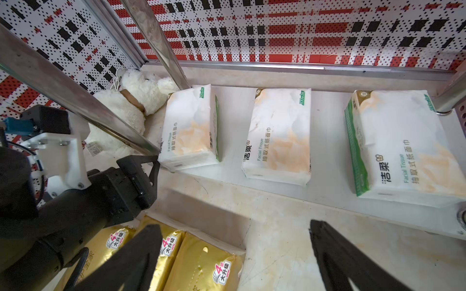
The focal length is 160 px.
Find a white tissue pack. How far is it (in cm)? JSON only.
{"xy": [277, 153], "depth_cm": 21.6}
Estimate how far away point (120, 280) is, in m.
0.066
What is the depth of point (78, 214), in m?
0.165
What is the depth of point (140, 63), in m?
0.627
